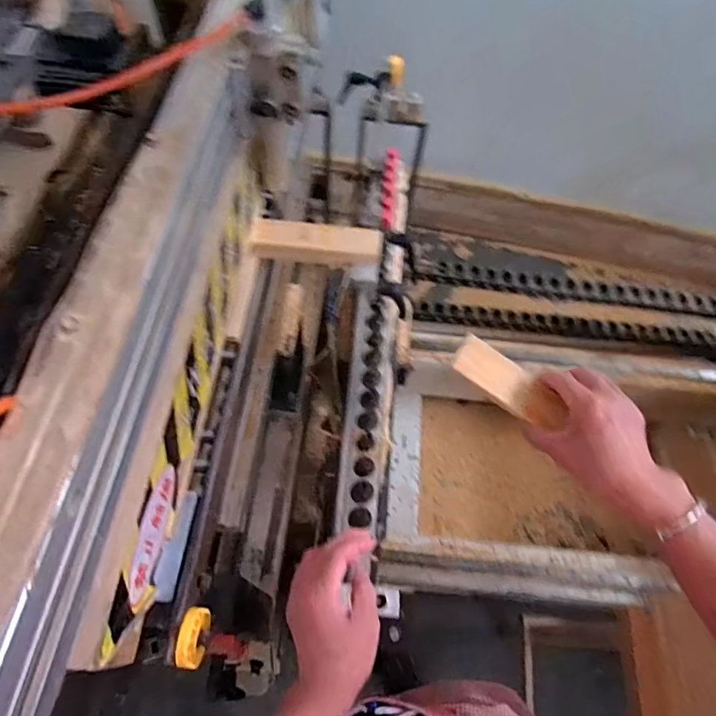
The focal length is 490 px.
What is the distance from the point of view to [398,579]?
105.5cm

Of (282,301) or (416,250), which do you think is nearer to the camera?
(282,301)

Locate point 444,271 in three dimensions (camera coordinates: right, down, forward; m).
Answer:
(0.236, -0.236, 1.331)

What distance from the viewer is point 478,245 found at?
1799 mm

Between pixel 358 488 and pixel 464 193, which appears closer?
pixel 358 488

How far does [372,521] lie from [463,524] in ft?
2.83

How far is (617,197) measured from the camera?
6.481ft

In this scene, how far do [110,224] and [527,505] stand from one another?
1.33 metres

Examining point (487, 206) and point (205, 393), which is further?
point (487, 206)

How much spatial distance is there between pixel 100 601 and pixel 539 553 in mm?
989

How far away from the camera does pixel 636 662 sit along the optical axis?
2.210 feet

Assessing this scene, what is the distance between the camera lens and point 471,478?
1.42 meters

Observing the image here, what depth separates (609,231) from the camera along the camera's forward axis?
1731 millimetres

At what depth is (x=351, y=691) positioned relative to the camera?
382 mm

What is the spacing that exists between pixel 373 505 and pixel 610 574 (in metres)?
0.80

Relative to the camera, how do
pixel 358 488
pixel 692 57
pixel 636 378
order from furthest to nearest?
pixel 692 57, pixel 636 378, pixel 358 488

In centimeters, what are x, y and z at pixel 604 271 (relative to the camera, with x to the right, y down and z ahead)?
(87.5, -30.8, 173.9)

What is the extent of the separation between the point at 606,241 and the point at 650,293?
48.6cm

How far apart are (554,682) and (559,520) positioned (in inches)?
16.93

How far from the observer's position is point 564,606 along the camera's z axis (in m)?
1.06

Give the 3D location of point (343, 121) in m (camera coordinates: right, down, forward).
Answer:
(-0.028, -0.457, 0.948)

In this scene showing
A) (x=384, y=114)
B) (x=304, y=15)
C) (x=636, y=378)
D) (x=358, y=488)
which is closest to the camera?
(x=358, y=488)

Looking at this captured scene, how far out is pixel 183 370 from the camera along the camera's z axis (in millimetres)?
418
